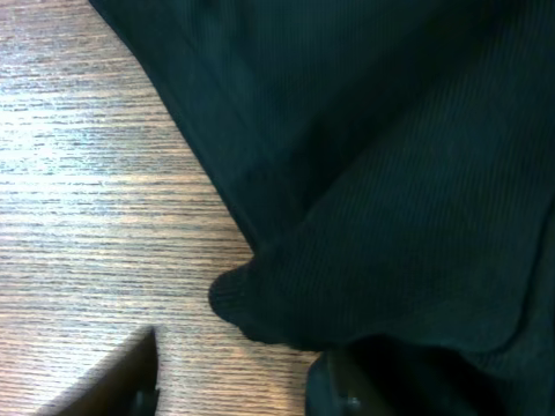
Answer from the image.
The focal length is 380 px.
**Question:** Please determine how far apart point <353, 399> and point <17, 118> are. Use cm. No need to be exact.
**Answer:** 12 cm.

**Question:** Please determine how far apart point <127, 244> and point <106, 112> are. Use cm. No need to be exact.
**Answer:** 4 cm.

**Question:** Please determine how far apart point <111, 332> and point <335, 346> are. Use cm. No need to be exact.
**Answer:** 7 cm.

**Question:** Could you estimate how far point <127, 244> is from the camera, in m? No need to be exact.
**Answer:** 0.11 m.

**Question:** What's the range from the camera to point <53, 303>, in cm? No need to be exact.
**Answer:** 12 cm.

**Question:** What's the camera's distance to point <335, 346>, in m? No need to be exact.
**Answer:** 0.10 m.

